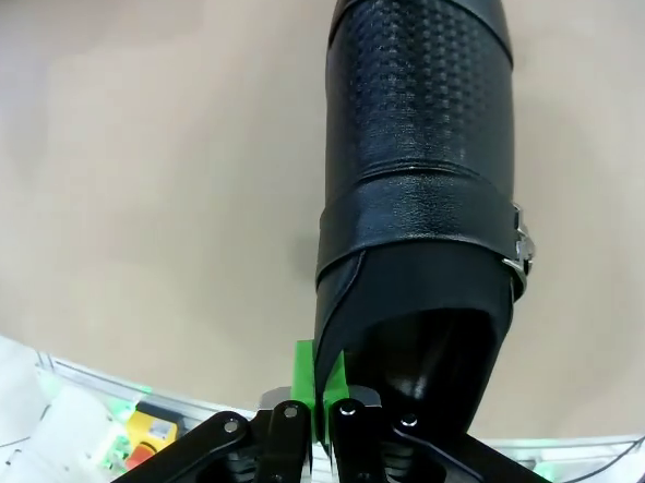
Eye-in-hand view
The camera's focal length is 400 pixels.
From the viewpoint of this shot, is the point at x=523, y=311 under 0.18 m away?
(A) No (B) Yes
(A)

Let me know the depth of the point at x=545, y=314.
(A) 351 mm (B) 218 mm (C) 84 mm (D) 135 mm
(B)

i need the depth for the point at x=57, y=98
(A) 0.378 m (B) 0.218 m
(B)

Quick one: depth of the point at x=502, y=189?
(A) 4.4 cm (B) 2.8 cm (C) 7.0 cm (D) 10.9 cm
(D)

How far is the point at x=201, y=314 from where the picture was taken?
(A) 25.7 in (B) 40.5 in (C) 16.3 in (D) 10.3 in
(D)

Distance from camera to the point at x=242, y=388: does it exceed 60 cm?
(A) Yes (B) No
(B)

